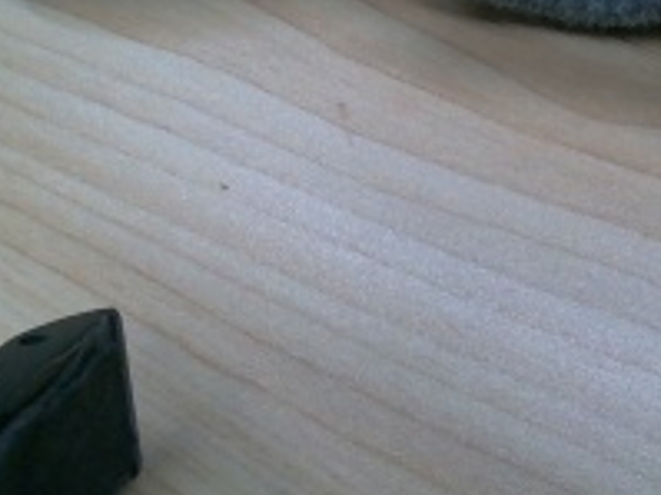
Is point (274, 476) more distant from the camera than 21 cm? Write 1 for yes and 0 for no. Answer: 0
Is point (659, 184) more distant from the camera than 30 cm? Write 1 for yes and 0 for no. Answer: 0
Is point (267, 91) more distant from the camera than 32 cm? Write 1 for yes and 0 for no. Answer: 0
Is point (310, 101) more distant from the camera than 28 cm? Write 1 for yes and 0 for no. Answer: 0
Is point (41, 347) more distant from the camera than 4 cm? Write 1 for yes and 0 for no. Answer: 1
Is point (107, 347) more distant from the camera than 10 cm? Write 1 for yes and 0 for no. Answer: 0
